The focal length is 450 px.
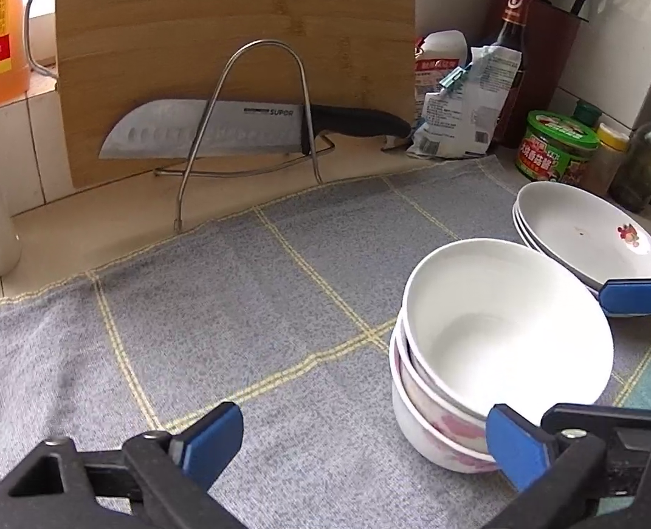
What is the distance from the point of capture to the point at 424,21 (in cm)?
52.1

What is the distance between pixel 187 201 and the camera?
15.48 inches

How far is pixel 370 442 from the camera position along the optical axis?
0.788 feet

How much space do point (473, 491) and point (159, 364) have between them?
20.1 centimetres

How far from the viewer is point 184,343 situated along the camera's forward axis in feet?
0.910

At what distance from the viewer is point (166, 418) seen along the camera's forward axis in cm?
23.3

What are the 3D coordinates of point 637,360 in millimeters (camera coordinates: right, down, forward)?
(268, 79, 318)

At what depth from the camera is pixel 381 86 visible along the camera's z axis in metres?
0.438

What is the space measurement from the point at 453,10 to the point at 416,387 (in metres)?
0.539

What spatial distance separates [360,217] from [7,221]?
0.307 metres

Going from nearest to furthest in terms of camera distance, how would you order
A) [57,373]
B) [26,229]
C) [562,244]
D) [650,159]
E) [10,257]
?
1. [57,373]
2. [10,257]
3. [26,229]
4. [562,244]
5. [650,159]

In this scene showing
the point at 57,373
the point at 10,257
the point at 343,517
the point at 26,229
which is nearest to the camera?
the point at 343,517

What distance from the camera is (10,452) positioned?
0.631 feet

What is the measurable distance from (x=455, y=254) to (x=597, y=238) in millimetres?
288

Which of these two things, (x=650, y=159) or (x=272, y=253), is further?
(x=650, y=159)

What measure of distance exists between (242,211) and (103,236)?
0.400ft

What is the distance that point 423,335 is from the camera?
0.744ft

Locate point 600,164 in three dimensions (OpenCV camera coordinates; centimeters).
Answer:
(37.3, -14.6, 53.1)

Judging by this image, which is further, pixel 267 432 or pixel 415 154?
pixel 415 154

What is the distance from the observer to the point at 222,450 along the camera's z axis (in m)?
0.125

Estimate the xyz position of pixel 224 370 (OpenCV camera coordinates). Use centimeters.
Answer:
(-6.2, 6.3, 26.6)

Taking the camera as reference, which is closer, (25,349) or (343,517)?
(343,517)

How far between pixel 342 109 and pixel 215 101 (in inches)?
4.96
